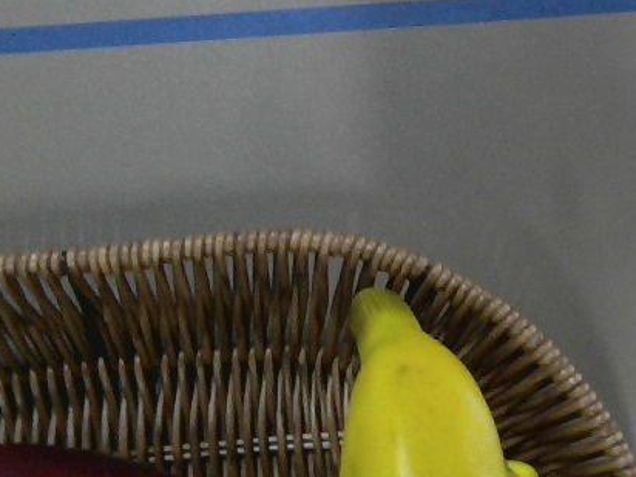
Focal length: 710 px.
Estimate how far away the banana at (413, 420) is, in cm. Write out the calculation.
True size: about 3.3 cm
Edges: (346, 420), (493, 420)
Apparent size = 493 - 346 = 147 px
Depth = focal length * true size / apparent size = 710 * 3.3 / 147 = 15.9 cm
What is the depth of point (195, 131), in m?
0.255
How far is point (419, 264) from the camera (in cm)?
20.8
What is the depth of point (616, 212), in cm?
25.3
